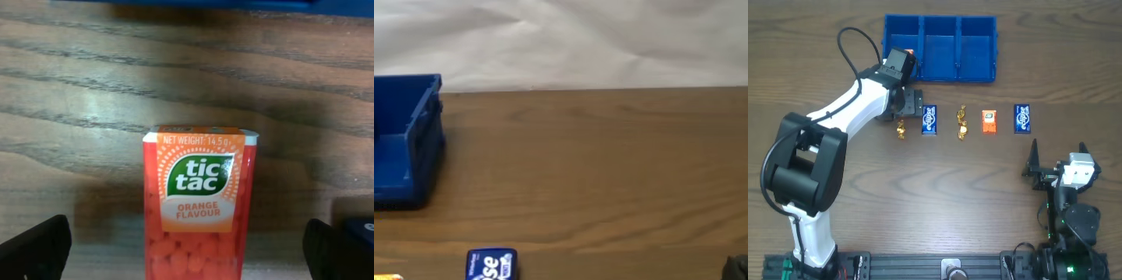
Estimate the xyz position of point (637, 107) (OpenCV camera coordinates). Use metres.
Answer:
(0.114, -0.049, 0.581)

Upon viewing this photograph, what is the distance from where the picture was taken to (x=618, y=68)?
1.995 ft

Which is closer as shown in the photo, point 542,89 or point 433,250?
point 433,250

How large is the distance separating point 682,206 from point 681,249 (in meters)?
0.058

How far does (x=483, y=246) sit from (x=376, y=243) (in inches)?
3.72

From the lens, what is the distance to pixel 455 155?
1.484 feet

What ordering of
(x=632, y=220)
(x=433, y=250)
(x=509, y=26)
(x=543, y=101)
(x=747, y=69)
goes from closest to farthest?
(x=433, y=250), (x=632, y=220), (x=509, y=26), (x=543, y=101), (x=747, y=69)

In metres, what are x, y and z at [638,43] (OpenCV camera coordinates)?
(0.117, -0.147, 0.589)

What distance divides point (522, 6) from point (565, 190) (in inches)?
11.15

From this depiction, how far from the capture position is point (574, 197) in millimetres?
391

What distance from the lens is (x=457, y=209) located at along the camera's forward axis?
37.0 cm

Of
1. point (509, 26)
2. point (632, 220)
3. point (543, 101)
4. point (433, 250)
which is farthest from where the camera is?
point (543, 101)

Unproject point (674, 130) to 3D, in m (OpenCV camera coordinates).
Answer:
(0.151, -0.013, 0.519)

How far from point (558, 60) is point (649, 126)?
0.174 m

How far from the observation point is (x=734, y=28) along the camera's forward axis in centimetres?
59.7

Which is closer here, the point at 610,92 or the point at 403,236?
the point at 403,236

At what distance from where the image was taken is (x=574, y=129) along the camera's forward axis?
0.514 m

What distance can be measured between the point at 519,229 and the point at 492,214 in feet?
0.107

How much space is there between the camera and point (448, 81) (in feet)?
1.932

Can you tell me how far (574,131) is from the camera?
1.677 ft

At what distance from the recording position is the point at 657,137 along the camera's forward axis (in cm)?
50.2

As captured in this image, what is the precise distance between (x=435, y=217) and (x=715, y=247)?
25.4 cm

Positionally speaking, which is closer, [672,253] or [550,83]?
[672,253]
